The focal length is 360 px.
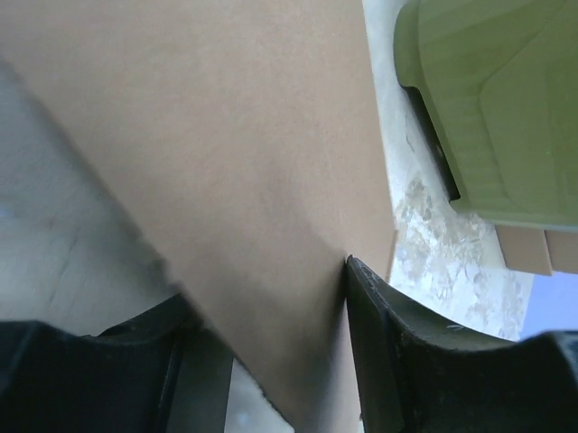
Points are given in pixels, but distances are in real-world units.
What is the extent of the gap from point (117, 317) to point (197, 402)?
0.325 ft

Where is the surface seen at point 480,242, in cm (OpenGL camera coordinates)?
(21.5, -2.4, -41.4)

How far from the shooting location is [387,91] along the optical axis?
28.1 cm

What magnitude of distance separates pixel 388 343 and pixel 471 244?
368mm

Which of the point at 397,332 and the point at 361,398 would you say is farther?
the point at 361,398

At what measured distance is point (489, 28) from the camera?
0.220 metres

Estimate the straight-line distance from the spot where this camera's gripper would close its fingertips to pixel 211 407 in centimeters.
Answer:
6.7

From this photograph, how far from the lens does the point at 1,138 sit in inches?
5.15

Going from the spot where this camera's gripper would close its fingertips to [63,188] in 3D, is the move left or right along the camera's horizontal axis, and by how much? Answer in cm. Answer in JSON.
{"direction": "left", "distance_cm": 9.4}

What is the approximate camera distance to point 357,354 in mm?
118

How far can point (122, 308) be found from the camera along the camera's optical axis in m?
0.162

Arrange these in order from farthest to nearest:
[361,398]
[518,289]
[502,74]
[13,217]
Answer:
1. [518,289]
2. [502,74]
3. [13,217]
4. [361,398]

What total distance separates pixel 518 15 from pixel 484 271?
0.303 meters

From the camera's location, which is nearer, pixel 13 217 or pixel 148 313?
pixel 148 313

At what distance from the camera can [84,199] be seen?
0.150m

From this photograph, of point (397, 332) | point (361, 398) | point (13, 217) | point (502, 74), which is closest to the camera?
point (397, 332)

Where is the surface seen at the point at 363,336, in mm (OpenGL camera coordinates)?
(21, -35, -108)

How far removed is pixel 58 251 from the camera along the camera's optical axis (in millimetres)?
145

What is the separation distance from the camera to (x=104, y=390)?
0.161ft

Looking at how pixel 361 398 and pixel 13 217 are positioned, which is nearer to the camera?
pixel 361 398

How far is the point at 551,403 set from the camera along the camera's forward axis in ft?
0.111

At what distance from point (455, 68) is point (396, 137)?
0.219ft

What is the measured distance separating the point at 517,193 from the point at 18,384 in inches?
12.98

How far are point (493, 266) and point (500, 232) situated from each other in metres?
0.044

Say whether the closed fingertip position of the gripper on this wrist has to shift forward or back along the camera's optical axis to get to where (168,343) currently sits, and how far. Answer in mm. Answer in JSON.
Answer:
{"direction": "back", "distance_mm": 84}

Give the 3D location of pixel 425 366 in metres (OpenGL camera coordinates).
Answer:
(0.021, -0.023, -0.057)

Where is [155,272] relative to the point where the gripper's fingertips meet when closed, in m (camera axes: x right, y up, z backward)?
(-0.067, -0.007, -0.022)
